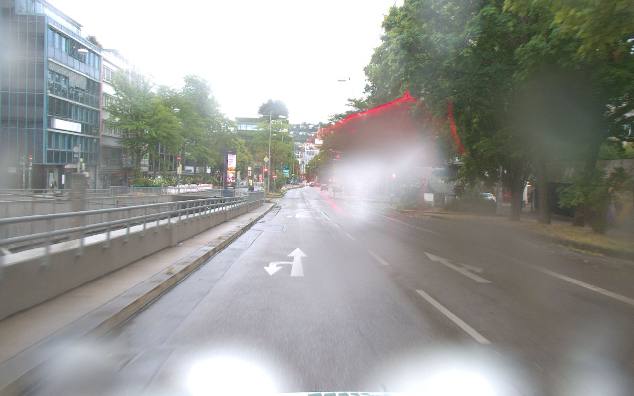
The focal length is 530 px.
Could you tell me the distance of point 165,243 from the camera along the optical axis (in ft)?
39.3

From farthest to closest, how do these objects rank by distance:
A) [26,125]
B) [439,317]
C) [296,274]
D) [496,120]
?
1. [26,125]
2. [496,120]
3. [296,274]
4. [439,317]

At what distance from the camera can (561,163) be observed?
4188cm

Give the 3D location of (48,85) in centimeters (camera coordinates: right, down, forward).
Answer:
(-2514, -955, 4892)

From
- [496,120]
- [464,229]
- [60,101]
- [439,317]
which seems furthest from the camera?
[60,101]

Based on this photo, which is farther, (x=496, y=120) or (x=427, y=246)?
(x=496, y=120)

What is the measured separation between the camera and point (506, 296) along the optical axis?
316 inches

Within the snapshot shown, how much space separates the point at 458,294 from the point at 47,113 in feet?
165

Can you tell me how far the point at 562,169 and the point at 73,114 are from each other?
4704 cm

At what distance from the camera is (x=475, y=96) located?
24851 millimetres

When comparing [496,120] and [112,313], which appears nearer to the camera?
[112,313]

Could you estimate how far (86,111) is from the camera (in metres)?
58.5

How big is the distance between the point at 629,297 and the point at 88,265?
8.03 metres

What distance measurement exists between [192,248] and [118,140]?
64833 mm

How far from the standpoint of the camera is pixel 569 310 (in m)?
7.15

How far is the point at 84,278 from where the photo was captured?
290 inches

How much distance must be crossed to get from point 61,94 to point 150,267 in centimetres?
4925

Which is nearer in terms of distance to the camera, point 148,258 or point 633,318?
point 633,318

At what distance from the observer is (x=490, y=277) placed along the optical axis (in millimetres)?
9825

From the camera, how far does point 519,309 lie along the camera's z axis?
705 cm

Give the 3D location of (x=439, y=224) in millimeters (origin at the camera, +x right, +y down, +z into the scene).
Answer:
(5739, 1377, 26135)

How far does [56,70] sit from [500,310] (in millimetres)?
55659

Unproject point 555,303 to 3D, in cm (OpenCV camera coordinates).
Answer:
(335, 148, 765)
